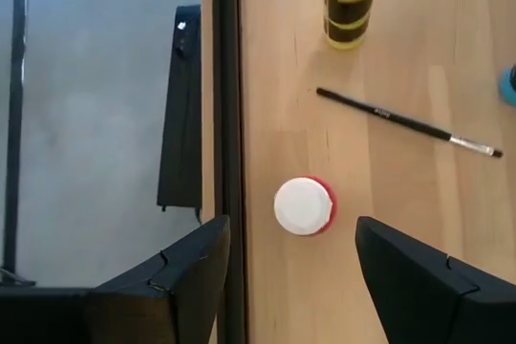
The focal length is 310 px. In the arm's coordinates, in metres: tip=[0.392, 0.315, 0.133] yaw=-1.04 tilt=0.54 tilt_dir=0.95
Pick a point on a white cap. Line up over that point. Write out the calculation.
White cap: at (306, 204)
Spot straight below the gripper: (304, 226)
Error right in the image ~ 0.001 m
Error up in the image ~ 0.010 m
Image right, in the arm's axes = (cos(yaw), sin(yaw)) = (cos(-1.04), sin(-1.04)) = (0.506, -0.862)
Image up, in the arm's axes = (-sin(yaw), cos(yaw)) = (0.862, 0.506)
Move = error right * image right + error up * image up = 0.001 * (0.506, -0.862) + 0.010 * (0.862, 0.506) = (0.009, 0.004) m
Target = tip + move = (0.392, 0.315) + (0.009, 0.004) = (0.401, 0.319) m
Length of the move = sqrt(0.009**2 + 0.004**2) = 0.010 m
Lined up already (within 0.02 m)? 0.010 < 0.02, so yes
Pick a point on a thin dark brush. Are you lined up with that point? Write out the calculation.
Thin dark brush: at (404, 121)
Spot straight below the gripper: (304, 226)
Error right in the image ~ 0.066 m
Error up in the image ~ 0.075 m
Image right, in the arm's axes = (cos(yaw), sin(yaw)) = (cos(-1.04), sin(-1.04)) = (0.506, -0.862)
Image up, in the arm's axes = (-sin(yaw), cos(yaw)) = (0.862, 0.506)
Move = error right * image right + error up * image up = 0.066 * (0.506, -0.862) + 0.075 * (0.862, 0.506) = (0.098, -0.019) m
Target = tip + move = (0.392, 0.315) + (0.098, -0.019) = (0.490, 0.296) m
Length of the move = sqrt(0.098**2 + (-0.019)**2) = 0.100 m
Lined up (within 0.02 m)? 0.100 >= 0.02, so no
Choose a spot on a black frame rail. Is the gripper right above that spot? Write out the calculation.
Black frame rail: at (227, 106)
Spot straight below the gripper: (304, 226)
Error right in the image ~ -0.070 m
Error up in the image ~ 0.094 m
Image right, in the arm's axes = (cos(yaw), sin(yaw)) = (cos(-1.04), sin(-1.04)) = (0.506, -0.862)
Image up, in the arm's axes = (-sin(yaw), cos(yaw)) = (0.862, 0.506)
Move = error right * image right + error up * image up = -0.070 * (0.506, -0.862) + 0.094 * (0.862, 0.506) = (0.046, 0.108) m
Target = tip + move = (0.392, 0.315) + (0.046, 0.108) = (0.438, 0.423) m
Length of the move = sqrt(0.046**2 + 0.108**2) = 0.117 m
Lined up (within 0.02 m)? 0.117 >= 0.02, so no
